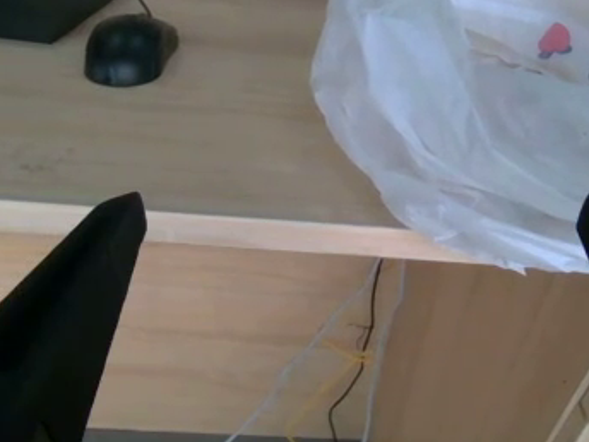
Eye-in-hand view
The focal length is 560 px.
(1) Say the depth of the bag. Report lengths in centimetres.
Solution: 20.6
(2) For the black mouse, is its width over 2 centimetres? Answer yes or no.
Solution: yes
